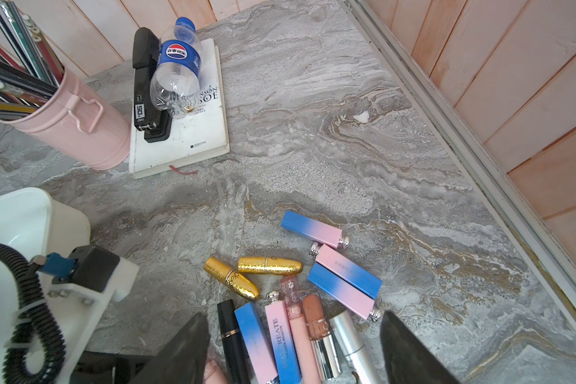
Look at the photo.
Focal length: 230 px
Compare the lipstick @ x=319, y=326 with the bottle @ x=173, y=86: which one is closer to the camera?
The lipstick
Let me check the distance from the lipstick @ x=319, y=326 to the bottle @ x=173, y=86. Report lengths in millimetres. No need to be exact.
Roughly 331 mm
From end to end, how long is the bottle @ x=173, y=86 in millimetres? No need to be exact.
Roughly 159 mm
